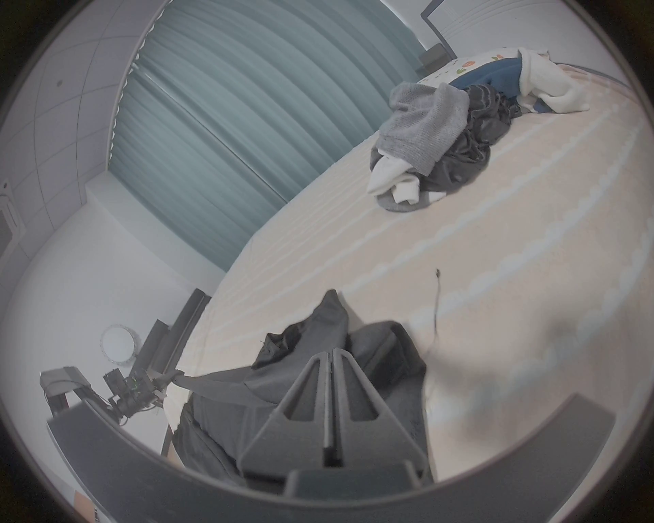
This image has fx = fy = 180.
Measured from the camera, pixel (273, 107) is 42.8 inches away.
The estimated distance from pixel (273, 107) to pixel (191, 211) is 59.0 inches.
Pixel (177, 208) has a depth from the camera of 67.8 inches.
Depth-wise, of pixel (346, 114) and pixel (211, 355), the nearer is pixel (211, 355).
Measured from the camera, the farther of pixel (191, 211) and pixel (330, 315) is pixel (191, 211).
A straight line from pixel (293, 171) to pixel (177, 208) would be 62.2 inches long.
